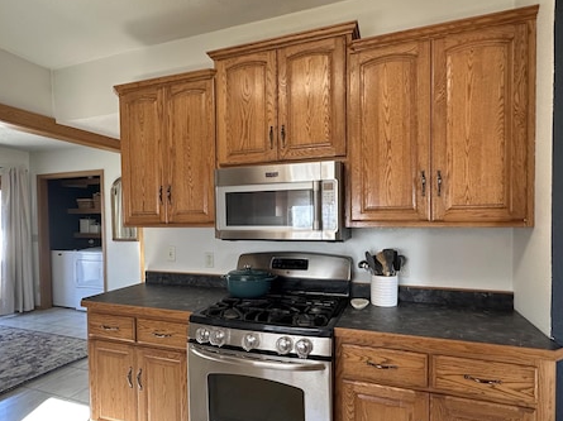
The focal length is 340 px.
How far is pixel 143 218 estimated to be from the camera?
2299 mm

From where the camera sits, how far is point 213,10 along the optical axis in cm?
222

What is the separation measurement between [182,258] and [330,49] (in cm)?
177

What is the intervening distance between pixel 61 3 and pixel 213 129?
3.89 ft

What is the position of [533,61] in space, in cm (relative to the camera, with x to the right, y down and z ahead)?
(110, -65, 151)

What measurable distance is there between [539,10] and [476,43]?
0.25m

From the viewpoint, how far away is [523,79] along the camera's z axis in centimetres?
153

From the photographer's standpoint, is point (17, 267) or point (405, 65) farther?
point (17, 267)

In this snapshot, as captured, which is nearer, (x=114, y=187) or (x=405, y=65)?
(x=405, y=65)

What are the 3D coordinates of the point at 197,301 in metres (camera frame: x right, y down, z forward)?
(-0.51, 0.57, 2.05)

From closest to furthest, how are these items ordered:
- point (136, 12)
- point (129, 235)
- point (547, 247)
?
point (547, 247), point (136, 12), point (129, 235)

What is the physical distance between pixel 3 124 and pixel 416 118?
119 inches

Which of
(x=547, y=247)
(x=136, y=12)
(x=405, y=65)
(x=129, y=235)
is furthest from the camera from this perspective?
(x=129, y=235)

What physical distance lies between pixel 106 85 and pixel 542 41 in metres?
2.85

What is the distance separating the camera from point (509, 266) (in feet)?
5.98

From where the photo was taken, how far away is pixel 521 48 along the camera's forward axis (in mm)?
1532

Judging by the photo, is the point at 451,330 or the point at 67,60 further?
the point at 67,60

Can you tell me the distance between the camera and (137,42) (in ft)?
8.46

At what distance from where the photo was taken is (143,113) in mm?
2287

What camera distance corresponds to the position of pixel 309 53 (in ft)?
6.14

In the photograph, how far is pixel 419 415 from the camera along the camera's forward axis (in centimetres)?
139

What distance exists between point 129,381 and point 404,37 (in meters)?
2.41

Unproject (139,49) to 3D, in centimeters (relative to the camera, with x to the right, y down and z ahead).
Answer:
(-110, -123, 267)
